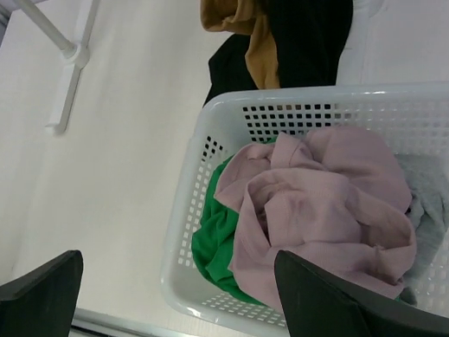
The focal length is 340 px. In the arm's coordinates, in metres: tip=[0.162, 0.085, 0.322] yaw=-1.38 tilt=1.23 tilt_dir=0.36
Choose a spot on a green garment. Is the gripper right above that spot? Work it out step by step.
Green garment: at (214, 238)
Spot straight below the gripper: (264, 290)
Offset right in the image ≈ -0.061 m
Offset up in the image ≈ 0.063 m
Image right, in the arm's axes = (cos(yaw), sin(yaw)) = (cos(-1.38), sin(-1.38)) = (0.190, -0.982)
Image up, in the arm's axes = (-sin(yaw), cos(yaw)) = (0.982, 0.190)
Move = offset right × image right + offset up × image up = -0.061 × (0.190, -0.982) + 0.063 × (0.982, 0.190) = (0.050, 0.072) m
Goal = tip + move = (0.162, 0.085) + (0.050, 0.072) = (0.212, 0.157) m
Distance to move = √(0.050² + 0.072²) = 0.088 m
Lined up (within 0.02 m)? 0.088 ≥ 0.02, so no
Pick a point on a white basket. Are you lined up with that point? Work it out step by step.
White basket: at (412, 114)
Spot straight below the gripper: (264, 290)
Offset right in the image ≈ 0.148 m
Offset up in the image ≈ 0.163 m
Image right, in the arm's axes = (cos(yaw), sin(yaw)) = (cos(-1.38), sin(-1.38)) = (0.190, -0.982)
Image up, in the arm's axes = (-sin(yaw), cos(yaw)) = (0.982, 0.190)
Move = offset right × image right + offset up × image up = 0.148 × (0.190, -0.982) + 0.163 × (0.982, 0.190) = (0.188, -0.114) m
Goal = tip + move = (0.162, 0.085) + (0.188, -0.114) = (0.350, -0.029) m
Distance to move = √(0.188² + (-0.114)²) = 0.220 m
Lined up (within 0.02 m)? 0.220 ≥ 0.02, so no
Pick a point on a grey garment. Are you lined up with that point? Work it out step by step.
Grey garment: at (429, 212)
Spot straight below the gripper: (264, 290)
Offset right in the image ≈ 0.147 m
Offset up in the image ≈ 0.068 m
Image right, in the arm's axes = (cos(yaw), sin(yaw)) = (cos(-1.38), sin(-1.38)) = (0.190, -0.982)
Image up, in the arm's axes = (-sin(yaw), cos(yaw)) = (0.982, 0.190)
Move = offset right × image right + offset up × image up = 0.147 × (0.190, -0.982) + 0.068 × (0.982, 0.190) = (0.095, -0.131) m
Goal = tip + move = (0.162, 0.085) + (0.095, -0.131) = (0.257, -0.046) m
Distance to move = √(0.095² + (-0.131)²) = 0.162 m
Lined up (within 0.02 m)? 0.162 ≥ 0.02, so no
